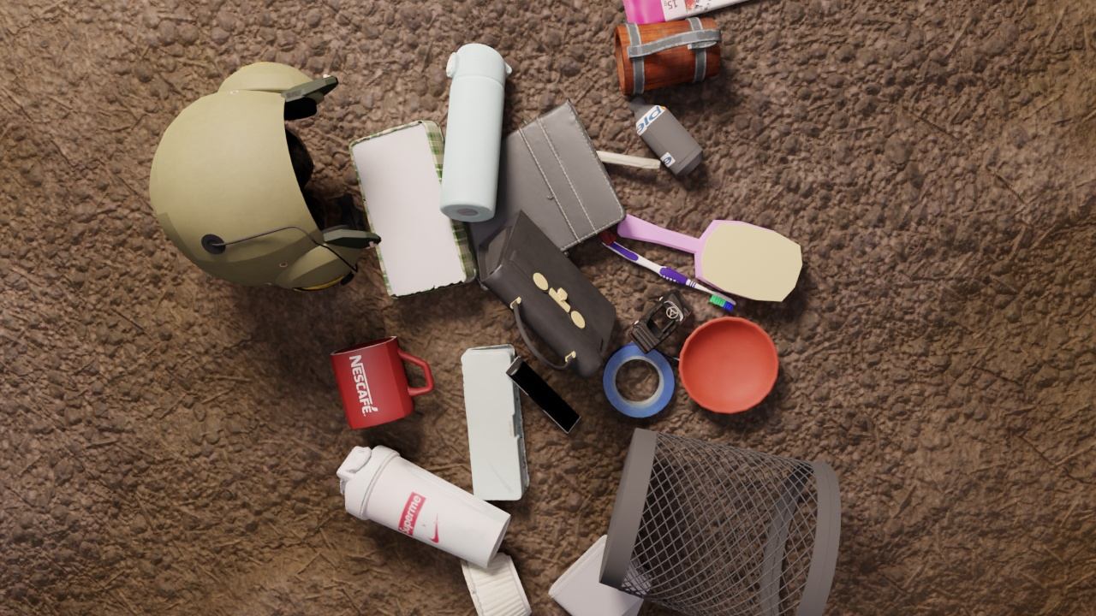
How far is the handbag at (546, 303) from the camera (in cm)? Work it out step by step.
Edge pixels: (487, 240), (603, 364)
True span across the view: about 19.2 cm
Span in the image = sqrt((603 - 487)^2 + (364 - 240)^2) = 170 px
Focal length: about 790 px
Distance from the camera = focal length * true span / span in the image = 790 * 19.2 / 170 = 89.2 cm
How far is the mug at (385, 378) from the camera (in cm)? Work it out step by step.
Edge pixels: (339, 393), (430, 368)
True span across the view: about 12.0 cm
Span in the image = sqrt((430 - 339)^2 + (393 - 368)^2) = 94 px
Distance from the camera = focal length * true span / span in the image = 790 * 12.0 / 94 = 100.9 cm
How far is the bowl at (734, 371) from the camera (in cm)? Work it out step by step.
Edge pixels: (678, 364), (779, 364)
True span across the view: about 12.7 cm
Span in the image = 779 - 678 = 101 px
Distance from the camera = focal length * true span / span in the image = 790 * 12.7 / 101 = 99.3 cm
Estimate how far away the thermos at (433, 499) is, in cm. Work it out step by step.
Edge pixels: (338, 467), (503, 538)
True span across the view: about 22.8 cm
Span in the image = sqrt((503 - 338)^2 + (538 - 467)^2) = 180 px
Distance from the camera = focal length * true span / span in the image = 790 * 22.8 / 180 = 100.1 cm
